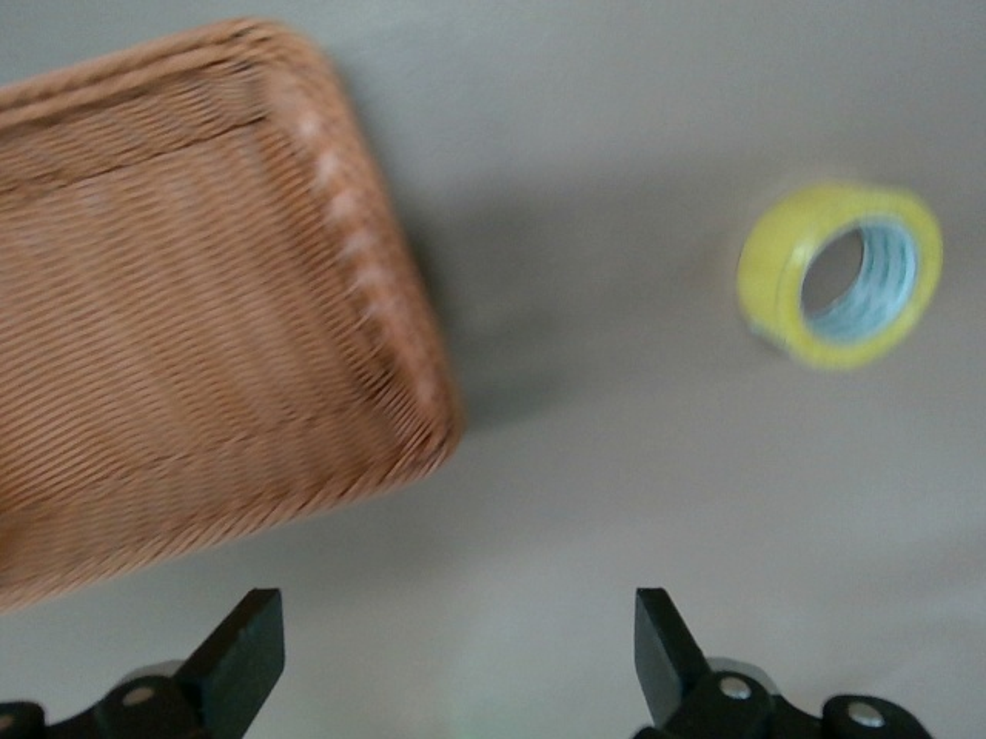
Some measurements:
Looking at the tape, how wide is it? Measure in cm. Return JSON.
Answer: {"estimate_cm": 12}
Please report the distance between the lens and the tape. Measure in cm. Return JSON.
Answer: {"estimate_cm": 39}
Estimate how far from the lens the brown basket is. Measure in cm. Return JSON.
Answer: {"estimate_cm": 37}
